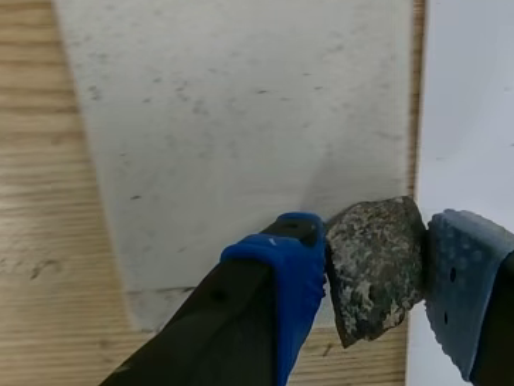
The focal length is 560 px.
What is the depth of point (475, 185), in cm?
12.8
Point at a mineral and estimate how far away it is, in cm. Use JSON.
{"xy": [371, 261], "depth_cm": 12.8}
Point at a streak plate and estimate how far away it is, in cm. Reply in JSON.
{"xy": [238, 104], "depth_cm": 10.1}
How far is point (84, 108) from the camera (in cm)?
9.9
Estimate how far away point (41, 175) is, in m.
0.116
